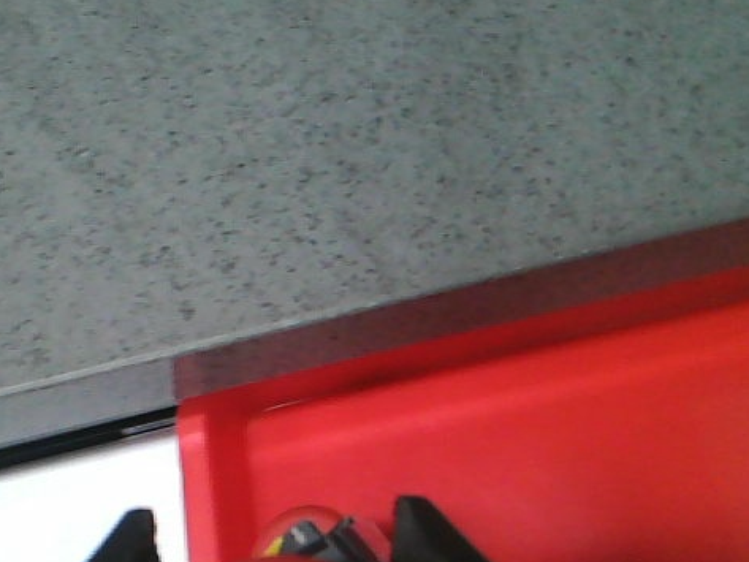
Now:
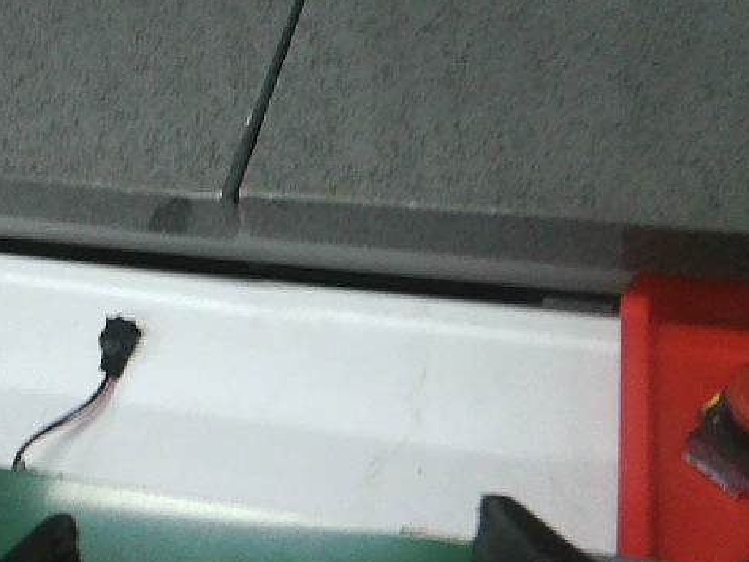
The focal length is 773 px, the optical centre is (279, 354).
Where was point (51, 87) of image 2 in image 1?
out of view
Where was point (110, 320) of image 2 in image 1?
out of view
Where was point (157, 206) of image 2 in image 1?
out of view
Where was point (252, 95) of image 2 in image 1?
out of view
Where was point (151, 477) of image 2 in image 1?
out of view
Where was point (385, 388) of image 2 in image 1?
out of view
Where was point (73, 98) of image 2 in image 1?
out of view
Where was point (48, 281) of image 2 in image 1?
out of view
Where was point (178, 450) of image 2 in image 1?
out of view
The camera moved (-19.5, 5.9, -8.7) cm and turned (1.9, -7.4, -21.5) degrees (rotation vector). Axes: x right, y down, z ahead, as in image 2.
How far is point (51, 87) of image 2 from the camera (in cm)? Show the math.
In image 1: out of view, so can't triangulate
Estimated depth ≈ 48.6 cm
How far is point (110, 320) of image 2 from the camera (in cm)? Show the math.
In image 1: out of view, so can't triangulate
Estimated depth ≈ 48.6 cm
